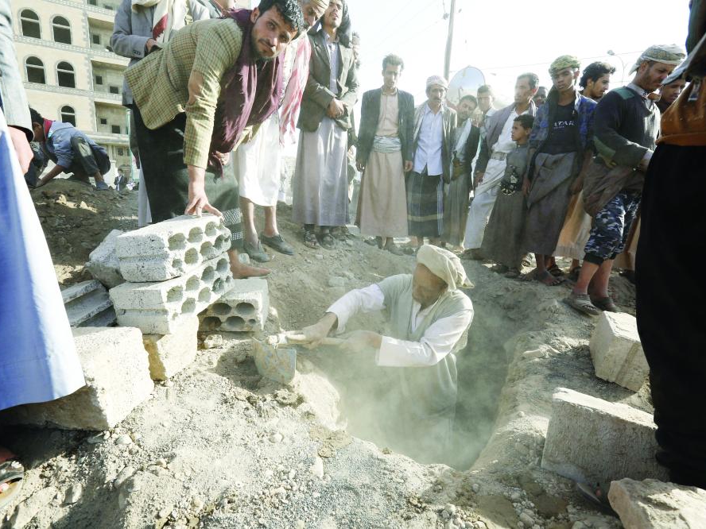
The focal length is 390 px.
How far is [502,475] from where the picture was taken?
5.45 ft

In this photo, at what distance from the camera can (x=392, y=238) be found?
4873 mm

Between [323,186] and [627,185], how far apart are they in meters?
2.64

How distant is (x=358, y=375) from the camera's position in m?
2.85

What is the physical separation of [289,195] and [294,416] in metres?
11.0

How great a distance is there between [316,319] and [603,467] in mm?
1944

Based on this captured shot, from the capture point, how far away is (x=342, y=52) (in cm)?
381

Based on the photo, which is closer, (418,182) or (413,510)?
(413,510)

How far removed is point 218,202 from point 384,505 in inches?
75.5

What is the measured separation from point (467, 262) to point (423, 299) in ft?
7.72

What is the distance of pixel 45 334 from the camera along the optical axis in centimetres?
132

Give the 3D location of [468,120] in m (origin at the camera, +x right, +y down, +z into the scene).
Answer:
(1.46, -1.83, 4.98)

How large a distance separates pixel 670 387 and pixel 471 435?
188 centimetres

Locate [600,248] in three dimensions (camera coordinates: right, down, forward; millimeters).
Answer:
(1998, -132, 3182)

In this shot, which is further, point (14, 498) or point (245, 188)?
point (245, 188)

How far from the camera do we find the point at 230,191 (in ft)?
8.44

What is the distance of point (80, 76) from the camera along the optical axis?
19.1 meters

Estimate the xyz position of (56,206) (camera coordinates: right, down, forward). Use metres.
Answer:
(-2.62, -0.51, 3.47)

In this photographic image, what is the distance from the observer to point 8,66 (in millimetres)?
1351

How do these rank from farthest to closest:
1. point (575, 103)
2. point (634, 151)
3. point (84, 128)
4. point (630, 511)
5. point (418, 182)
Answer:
point (84, 128), point (418, 182), point (575, 103), point (634, 151), point (630, 511)

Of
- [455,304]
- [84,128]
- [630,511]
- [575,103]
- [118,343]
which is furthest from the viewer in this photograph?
[84,128]

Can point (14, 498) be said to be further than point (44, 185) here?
No

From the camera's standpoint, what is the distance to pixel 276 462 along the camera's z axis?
5.13 ft
